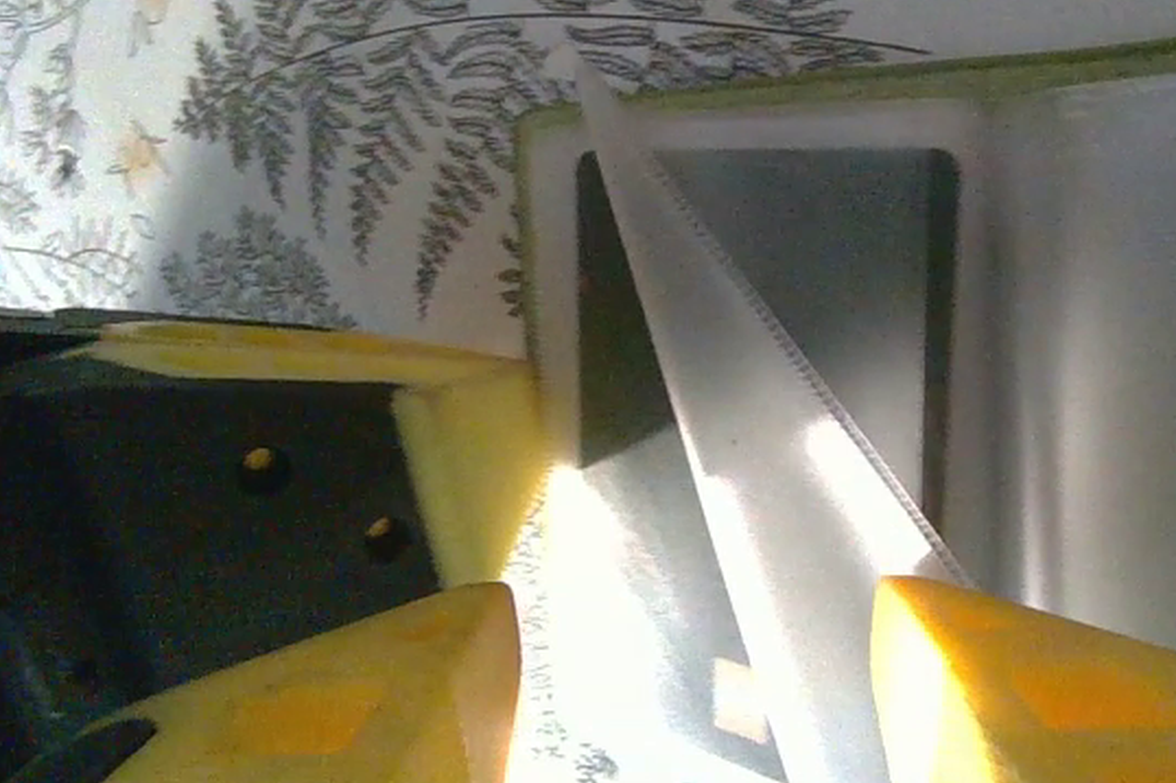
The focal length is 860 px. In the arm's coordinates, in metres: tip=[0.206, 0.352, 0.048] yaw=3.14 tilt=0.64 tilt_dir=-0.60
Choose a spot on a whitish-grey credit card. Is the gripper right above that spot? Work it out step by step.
Whitish-grey credit card: at (746, 410)
Spot straight below the gripper: (795, 545)
Offset right in the image ≈ -0.007 m
Offset up in the image ≈ 0.018 m
Image right, in the arm's axes = (cos(yaw), sin(yaw)) = (cos(3.14), sin(3.14)) = (-1.000, 0.002)
Image up, in the arm's axes = (-sin(yaw), cos(yaw)) = (-0.002, -1.000)
Move = offset right × image right + offset up × image up = -0.007 × (-1.000, 0.002) + 0.018 × (-0.002, -1.000) = (0.007, -0.018) m
Target = tip + move = (0.206, 0.352) + (0.007, -0.018) = (0.213, 0.334) m
Length of the move = √(0.007² + (-0.018)²) = 0.019 m
Lined up (within 0.02 m)? 0.019 < 0.02, so yes
